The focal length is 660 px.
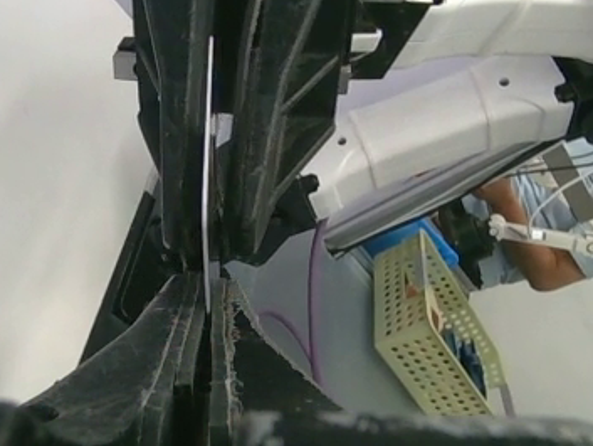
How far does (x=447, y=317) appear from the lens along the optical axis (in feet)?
3.44

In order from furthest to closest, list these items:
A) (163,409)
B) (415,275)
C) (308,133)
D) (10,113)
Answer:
(415,275) > (10,113) > (308,133) > (163,409)

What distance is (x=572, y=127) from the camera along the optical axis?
475 millimetres

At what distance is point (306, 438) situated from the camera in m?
0.03

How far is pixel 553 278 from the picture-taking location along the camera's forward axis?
1.64 metres

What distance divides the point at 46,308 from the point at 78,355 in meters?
0.04

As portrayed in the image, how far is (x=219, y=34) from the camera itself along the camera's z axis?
0.546ft

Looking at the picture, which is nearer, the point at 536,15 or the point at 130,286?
the point at 536,15

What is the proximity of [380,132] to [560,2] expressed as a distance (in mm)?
149

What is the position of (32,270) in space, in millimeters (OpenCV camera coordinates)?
(-176, 32, 425)

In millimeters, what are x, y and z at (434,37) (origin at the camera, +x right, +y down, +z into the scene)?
(70, -95, 344)

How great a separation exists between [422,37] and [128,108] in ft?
1.17

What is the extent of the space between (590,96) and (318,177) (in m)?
0.19

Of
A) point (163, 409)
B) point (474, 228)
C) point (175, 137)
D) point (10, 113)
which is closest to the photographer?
point (163, 409)

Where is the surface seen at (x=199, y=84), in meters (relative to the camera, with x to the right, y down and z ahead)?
(-0.024, -0.033, 0.156)

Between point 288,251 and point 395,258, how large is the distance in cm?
25.2

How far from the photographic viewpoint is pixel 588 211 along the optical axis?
925 mm

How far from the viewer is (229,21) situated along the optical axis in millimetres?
167

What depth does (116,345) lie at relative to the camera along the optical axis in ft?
0.32

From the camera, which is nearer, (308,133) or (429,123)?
(308,133)

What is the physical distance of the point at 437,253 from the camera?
39.83 inches

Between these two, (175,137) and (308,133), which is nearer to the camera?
(175,137)
